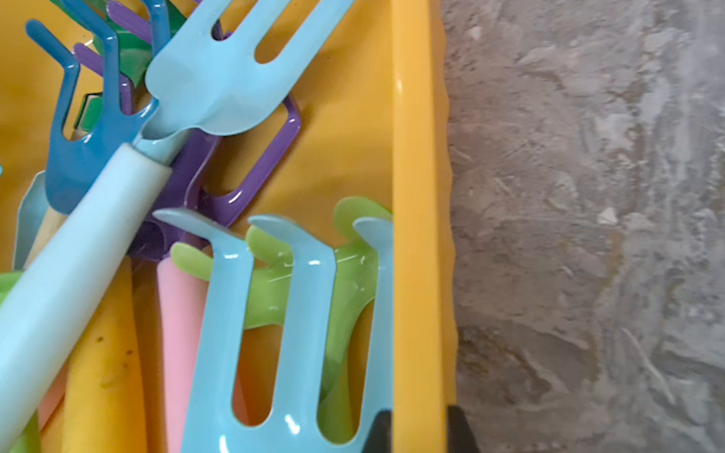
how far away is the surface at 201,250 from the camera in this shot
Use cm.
It's roughly 17 cm from the lens.
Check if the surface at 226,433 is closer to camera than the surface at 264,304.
yes
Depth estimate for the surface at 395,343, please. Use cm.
Depth: 8 cm.
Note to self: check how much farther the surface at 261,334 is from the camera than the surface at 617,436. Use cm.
About 3 cm further away.
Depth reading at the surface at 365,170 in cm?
Approximately 16 cm.
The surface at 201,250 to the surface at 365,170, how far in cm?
Approximately 7 cm.
